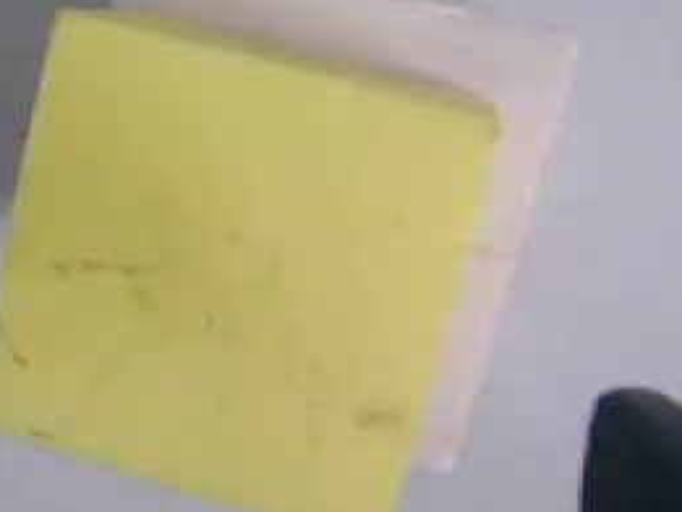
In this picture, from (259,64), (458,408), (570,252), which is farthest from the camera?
(570,252)

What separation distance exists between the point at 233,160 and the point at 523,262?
0.152 metres

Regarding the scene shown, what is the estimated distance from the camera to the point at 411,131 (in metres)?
0.166

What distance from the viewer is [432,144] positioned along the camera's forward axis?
0.545 ft

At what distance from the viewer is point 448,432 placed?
23.7cm

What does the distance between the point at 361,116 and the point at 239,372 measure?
38 mm

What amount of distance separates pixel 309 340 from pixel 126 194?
31 mm

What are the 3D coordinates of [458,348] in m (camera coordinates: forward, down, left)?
(0.233, 0.016, -0.020)

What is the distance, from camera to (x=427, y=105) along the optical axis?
6.54 inches

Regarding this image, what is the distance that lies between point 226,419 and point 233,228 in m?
0.026

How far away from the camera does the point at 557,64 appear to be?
8.81 inches

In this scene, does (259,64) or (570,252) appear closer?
(259,64)

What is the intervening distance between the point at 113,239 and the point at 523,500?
17.3cm

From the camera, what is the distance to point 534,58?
0.732 feet

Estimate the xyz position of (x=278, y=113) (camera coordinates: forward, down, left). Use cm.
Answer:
(16.7, -1.8, 0.8)

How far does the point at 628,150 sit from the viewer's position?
0.992 ft

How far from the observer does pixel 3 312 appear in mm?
176

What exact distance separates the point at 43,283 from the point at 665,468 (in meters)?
0.094

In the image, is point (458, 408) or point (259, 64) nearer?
point (259, 64)

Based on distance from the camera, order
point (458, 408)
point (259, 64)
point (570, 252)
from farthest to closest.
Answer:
point (570, 252), point (458, 408), point (259, 64)

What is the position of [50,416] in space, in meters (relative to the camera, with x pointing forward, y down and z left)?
(0.177, 0.022, 0.040)

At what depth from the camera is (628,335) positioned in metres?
0.310

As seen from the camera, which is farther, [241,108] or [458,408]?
[458,408]
